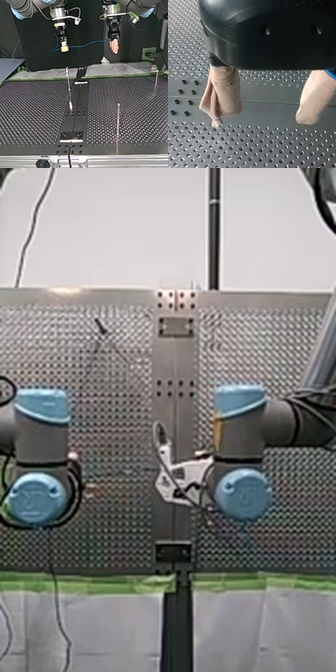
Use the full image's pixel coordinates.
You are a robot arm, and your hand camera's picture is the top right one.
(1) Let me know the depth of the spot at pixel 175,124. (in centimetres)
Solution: Approx. 50.8 centimetres.
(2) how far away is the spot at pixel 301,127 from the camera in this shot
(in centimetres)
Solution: Approx. 49.8 centimetres.
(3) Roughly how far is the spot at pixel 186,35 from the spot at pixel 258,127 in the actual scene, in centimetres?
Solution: Approx. 36.9 centimetres.
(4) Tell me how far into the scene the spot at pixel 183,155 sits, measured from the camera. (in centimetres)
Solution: Approx. 46.2 centimetres.
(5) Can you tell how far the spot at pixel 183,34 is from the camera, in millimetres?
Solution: Approx. 709 millimetres.
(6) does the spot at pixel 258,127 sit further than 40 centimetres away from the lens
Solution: Yes.
